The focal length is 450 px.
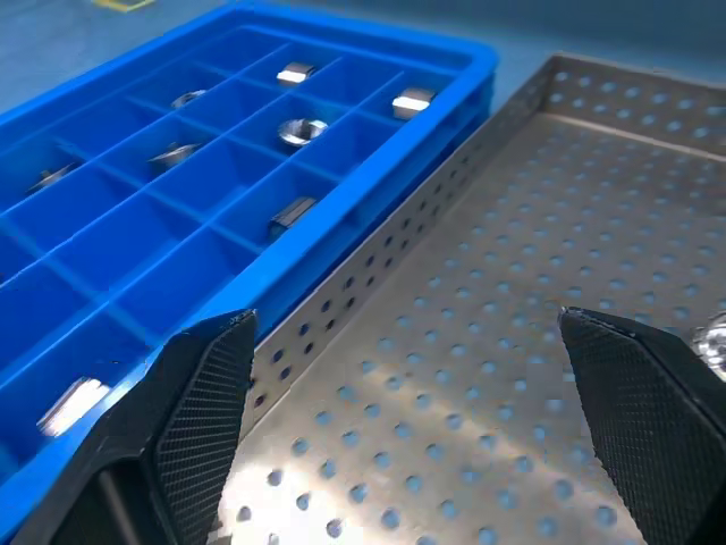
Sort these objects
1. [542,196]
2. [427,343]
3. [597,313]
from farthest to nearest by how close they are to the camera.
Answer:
[542,196] > [427,343] > [597,313]

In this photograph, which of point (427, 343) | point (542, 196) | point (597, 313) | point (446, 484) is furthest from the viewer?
point (542, 196)

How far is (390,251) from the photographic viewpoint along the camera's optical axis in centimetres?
23.3

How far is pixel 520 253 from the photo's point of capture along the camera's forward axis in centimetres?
25.3

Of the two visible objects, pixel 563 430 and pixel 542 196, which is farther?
pixel 542 196

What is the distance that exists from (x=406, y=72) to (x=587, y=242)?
0.528ft

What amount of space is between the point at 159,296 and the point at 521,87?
0.823ft

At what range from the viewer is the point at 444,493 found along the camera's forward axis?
6.94 inches

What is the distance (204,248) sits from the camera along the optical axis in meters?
0.224

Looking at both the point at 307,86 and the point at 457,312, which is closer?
the point at 457,312

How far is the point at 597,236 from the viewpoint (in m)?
0.256

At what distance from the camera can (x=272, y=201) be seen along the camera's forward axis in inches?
9.84

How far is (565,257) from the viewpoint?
24.9 cm

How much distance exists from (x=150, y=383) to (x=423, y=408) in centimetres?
15.4

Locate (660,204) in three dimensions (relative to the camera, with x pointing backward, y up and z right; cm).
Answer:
(-26.6, 3.9, 18.2)

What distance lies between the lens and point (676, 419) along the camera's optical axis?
64 mm

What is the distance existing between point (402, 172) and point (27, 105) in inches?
9.75

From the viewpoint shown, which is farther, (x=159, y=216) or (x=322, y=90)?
(x=322, y=90)

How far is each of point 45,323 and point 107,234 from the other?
0.175 ft

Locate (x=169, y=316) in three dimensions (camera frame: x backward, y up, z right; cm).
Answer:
(-22.3, -2.3, -9.4)

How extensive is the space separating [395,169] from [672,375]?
0.172 meters

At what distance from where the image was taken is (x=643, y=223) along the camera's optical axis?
0.259m

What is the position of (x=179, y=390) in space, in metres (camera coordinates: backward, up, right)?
(-0.064, -0.017, -0.026)
